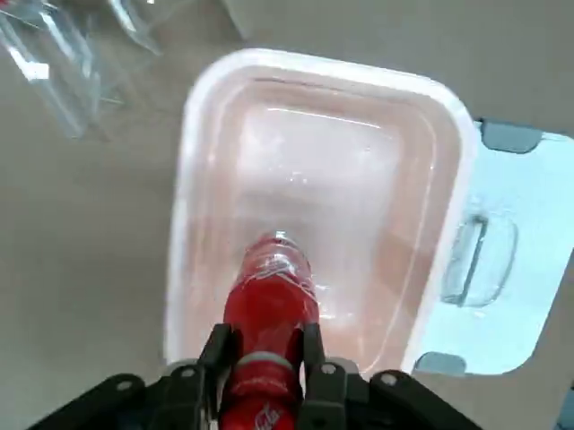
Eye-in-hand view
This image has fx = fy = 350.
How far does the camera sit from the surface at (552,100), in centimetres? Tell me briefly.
The z-distance from the camera to the surface at (552,100) is 39.4 centimetres.
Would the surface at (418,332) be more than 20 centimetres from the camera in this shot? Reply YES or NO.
YES.
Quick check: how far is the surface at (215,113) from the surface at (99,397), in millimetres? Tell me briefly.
As the crow flies, the surface at (215,113) to the surface at (99,397) is 252 millimetres.
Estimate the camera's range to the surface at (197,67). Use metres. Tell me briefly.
Relative to the camera, the surface at (197,67) sits at a depth of 0.403 metres.
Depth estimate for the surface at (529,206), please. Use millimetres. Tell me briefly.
The z-distance from the camera to the surface at (529,206) is 416 millimetres.
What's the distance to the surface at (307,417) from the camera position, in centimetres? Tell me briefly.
The distance from the camera to the surface at (307,417) is 8.0 centimetres.
